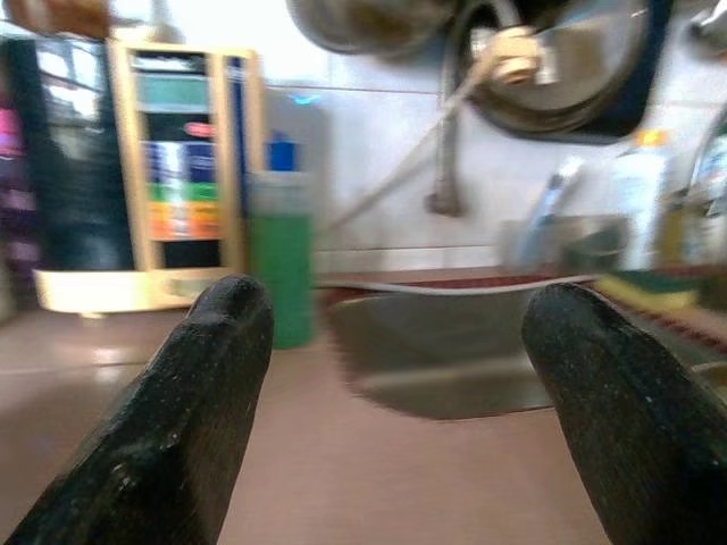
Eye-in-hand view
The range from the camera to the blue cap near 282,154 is 42.5 cm.
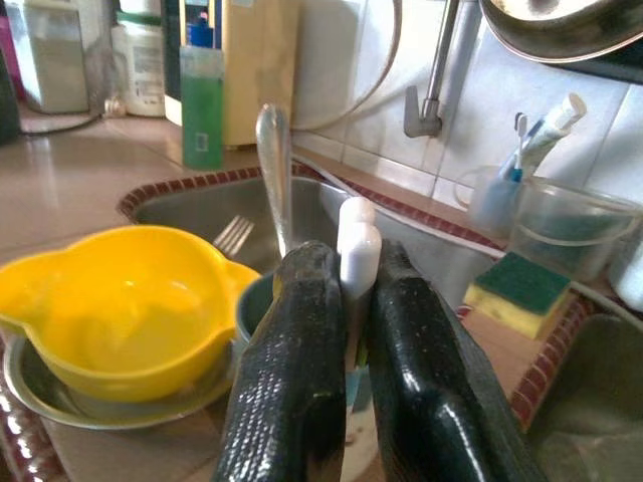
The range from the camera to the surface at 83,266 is 25.1 cm.
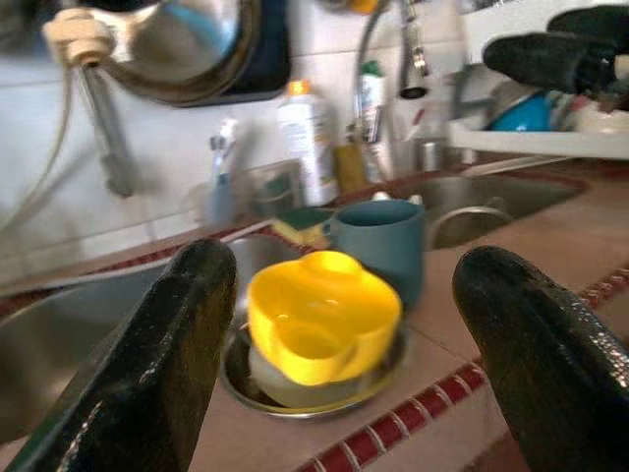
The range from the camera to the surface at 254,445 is 26.0 cm.
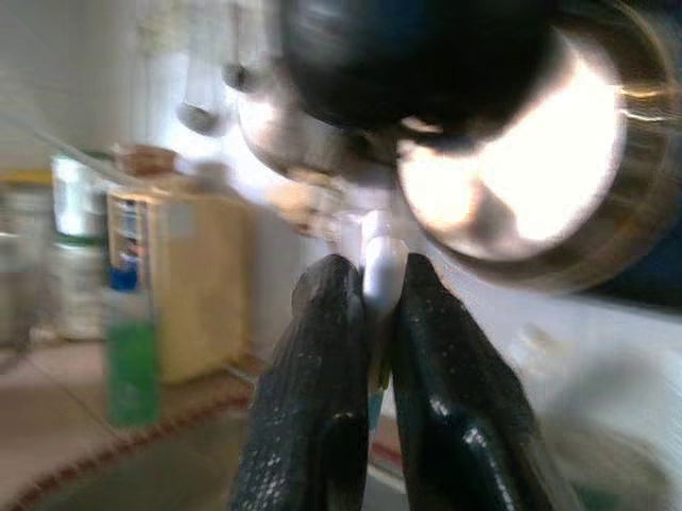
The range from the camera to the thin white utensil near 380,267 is 7.8 cm.
